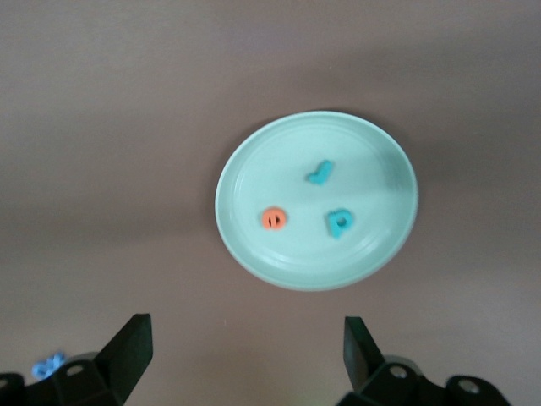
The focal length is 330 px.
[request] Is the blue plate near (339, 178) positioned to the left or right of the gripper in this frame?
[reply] right
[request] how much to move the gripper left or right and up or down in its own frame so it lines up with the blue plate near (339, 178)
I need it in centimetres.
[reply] 8.0 right and 6.6 up
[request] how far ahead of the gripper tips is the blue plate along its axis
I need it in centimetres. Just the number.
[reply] 17.4
